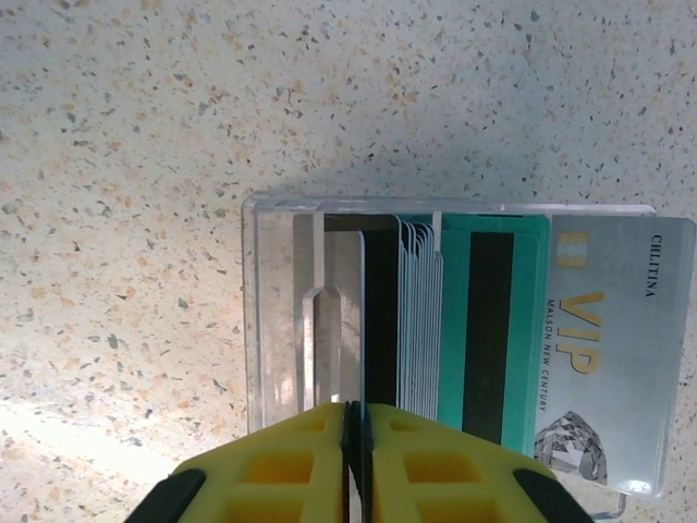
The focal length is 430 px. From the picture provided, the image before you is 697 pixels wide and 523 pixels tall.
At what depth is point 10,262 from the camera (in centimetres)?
13.5

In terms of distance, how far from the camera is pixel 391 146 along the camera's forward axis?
6.54 inches

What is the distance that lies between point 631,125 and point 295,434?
21.0cm

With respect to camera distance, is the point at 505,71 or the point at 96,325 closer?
the point at 96,325

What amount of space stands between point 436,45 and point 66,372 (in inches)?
7.10

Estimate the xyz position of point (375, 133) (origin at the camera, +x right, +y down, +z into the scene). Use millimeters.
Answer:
(10, -51, 164)

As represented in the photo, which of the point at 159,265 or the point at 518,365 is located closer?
the point at 518,365

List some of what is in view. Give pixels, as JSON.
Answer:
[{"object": "credit cards", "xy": [452, 316]}, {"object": "grey VIP card", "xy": [611, 349]}, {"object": "clear plastic tray", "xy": [272, 316]}]

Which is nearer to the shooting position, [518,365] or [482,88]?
[518,365]

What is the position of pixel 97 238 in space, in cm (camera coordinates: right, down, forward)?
(-8.5, -0.9, 14.2)

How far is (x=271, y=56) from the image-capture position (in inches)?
5.87

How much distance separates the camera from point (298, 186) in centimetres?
15.8

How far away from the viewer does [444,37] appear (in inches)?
6.53

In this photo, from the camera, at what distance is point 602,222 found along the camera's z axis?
12.3 cm

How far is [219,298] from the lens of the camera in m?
0.156

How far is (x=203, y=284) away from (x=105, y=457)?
0.234 feet

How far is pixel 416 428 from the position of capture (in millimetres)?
77

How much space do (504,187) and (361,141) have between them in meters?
0.067
